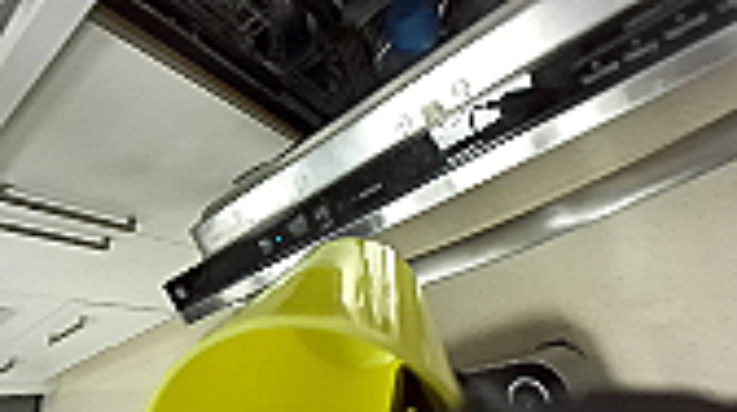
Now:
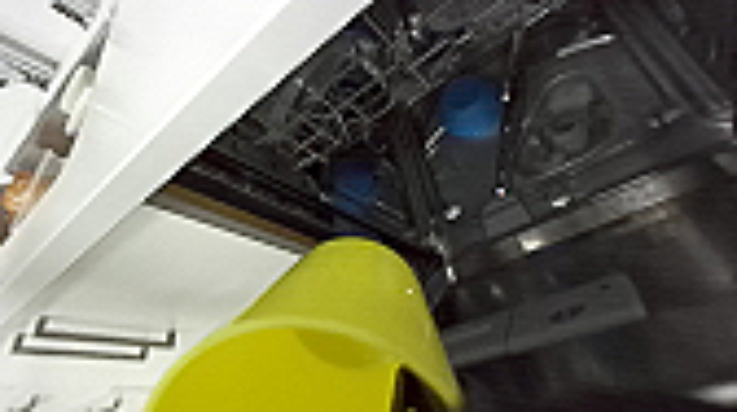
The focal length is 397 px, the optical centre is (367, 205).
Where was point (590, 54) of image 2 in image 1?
out of view
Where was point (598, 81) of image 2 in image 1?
out of view
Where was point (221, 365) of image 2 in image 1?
on the gripper
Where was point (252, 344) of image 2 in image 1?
on the gripper
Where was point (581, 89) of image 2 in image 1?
out of view
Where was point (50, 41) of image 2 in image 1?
out of view
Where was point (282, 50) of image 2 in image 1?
out of view
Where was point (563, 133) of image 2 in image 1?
hidden
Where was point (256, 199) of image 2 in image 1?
[202, 51]
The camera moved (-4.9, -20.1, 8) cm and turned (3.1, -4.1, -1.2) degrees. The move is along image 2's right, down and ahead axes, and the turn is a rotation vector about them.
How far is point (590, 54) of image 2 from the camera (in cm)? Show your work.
Match in image 1: out of view, so can't triangulate
Estimated depth ≈ 76.8 cm
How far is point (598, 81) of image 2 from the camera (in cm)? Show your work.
Match in image 1: out of view, so can't triangulate
Estimated depth ≈ 74.7 cm
